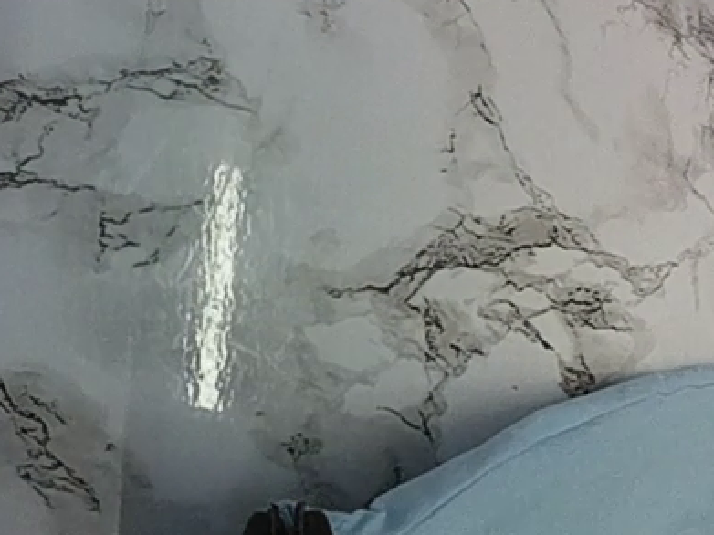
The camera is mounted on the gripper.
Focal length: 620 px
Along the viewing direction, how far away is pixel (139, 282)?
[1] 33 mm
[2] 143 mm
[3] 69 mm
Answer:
2
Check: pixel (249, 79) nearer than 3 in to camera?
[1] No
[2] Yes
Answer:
1
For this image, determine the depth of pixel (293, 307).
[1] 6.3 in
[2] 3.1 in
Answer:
1
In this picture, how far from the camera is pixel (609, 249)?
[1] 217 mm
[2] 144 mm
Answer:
1
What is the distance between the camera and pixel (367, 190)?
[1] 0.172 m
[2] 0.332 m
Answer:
1
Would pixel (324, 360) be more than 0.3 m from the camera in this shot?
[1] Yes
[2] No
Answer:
2
